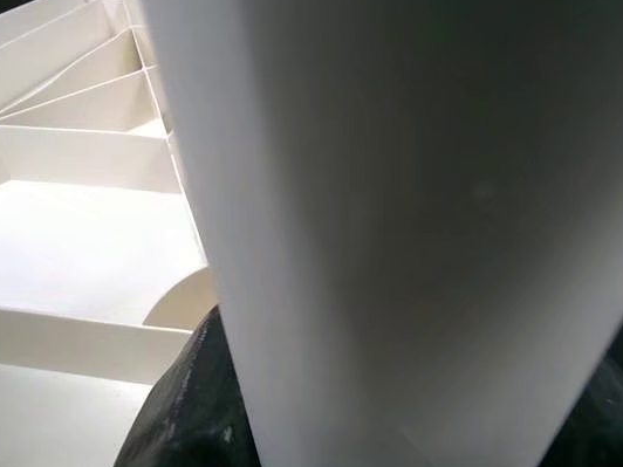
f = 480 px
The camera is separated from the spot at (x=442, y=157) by 4.4 centimeters.
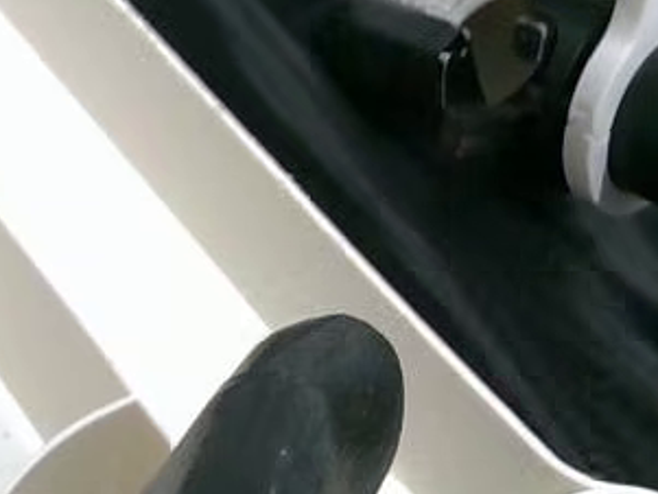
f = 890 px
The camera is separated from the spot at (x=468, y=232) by 25.8 centimeters.
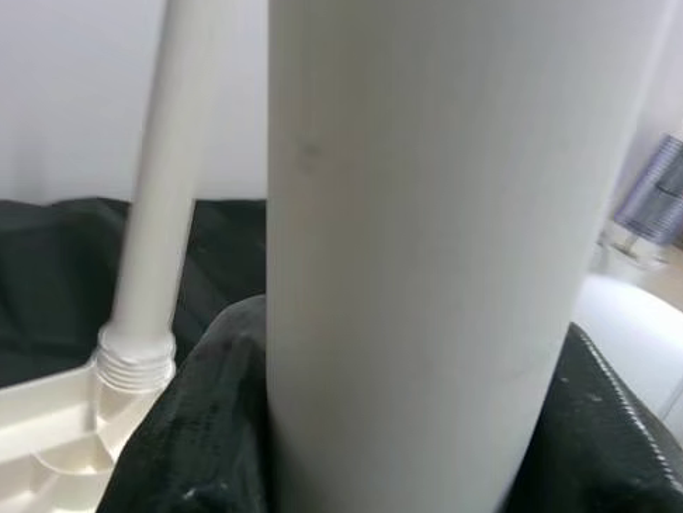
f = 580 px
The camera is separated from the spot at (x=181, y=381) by 6.6 centimeters.
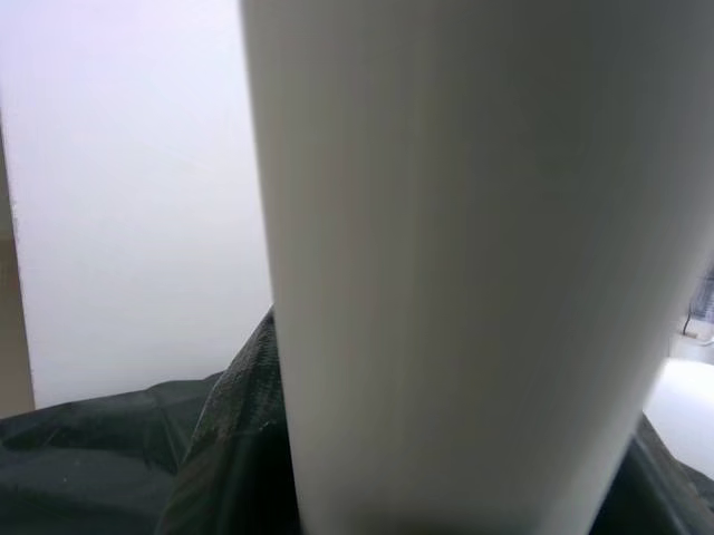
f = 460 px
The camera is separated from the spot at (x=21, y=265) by 44.4 centimeters.
